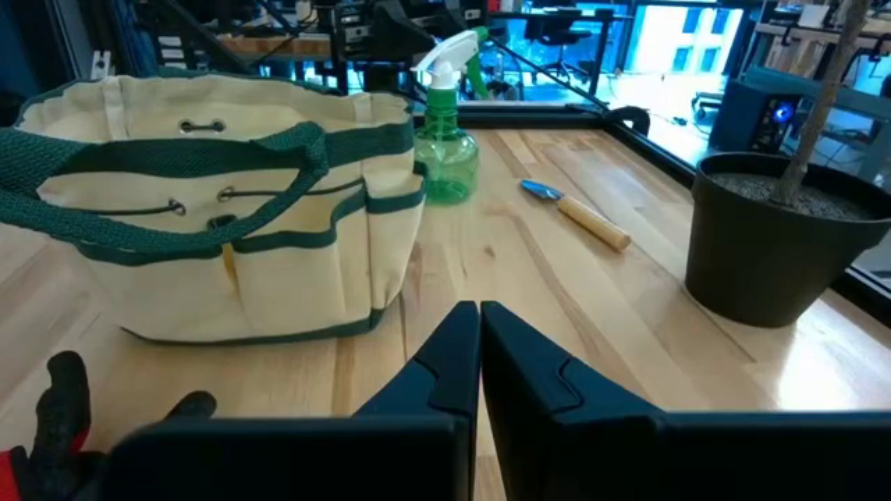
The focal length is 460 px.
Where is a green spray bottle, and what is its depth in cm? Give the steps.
Position in the image: (447, 150)
Opposite edges: (450, 38), (452, 204)
Span in pixels = √((452 - 450)² + (204 - 38)²) = 166 px
Real span ≈ 16.3 cm
Distance from the camera = focal length · real span / span in pixels = 460 · 16.3 / 166 = 45.2 cm
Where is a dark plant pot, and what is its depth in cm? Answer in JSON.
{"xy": [769, 256], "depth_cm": 29.4}
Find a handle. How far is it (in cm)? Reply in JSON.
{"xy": [604, 230], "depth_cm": 42.6}
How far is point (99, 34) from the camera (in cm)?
59.1
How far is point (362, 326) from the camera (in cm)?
30.1
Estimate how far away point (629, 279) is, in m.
0.377
